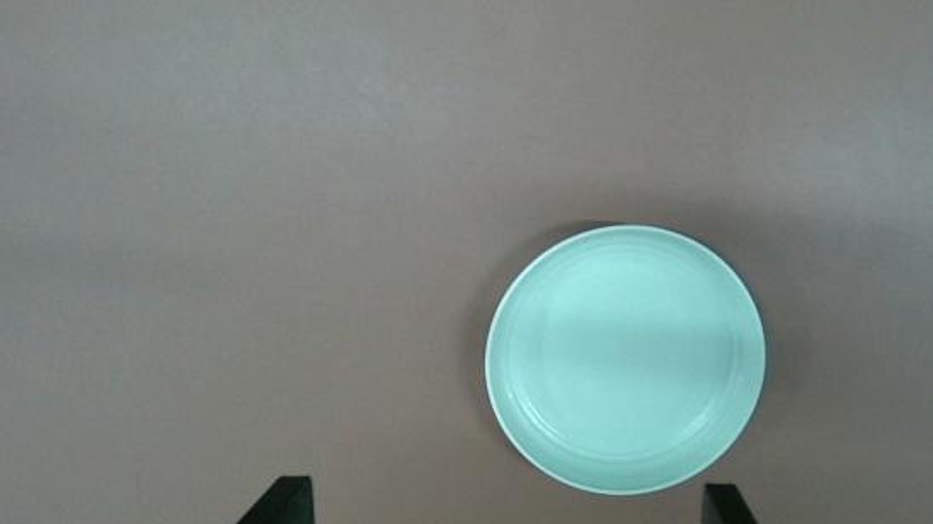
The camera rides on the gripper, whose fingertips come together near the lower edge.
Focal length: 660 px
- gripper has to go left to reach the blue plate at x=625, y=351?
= No.
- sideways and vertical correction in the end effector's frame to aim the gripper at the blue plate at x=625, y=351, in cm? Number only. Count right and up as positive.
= 6.6, -3.0
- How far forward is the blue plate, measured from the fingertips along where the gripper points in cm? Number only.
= 32.4
